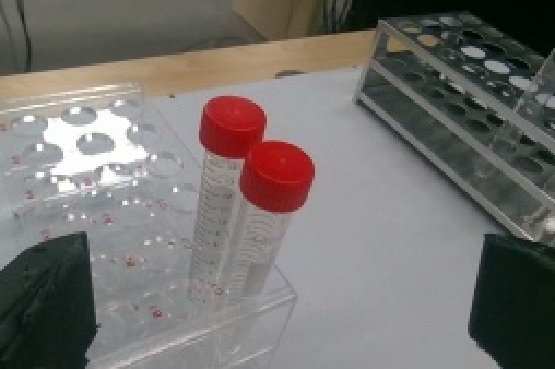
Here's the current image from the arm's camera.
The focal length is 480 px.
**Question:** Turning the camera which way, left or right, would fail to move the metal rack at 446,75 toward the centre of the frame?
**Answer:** left

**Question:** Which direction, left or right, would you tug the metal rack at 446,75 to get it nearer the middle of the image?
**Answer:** left

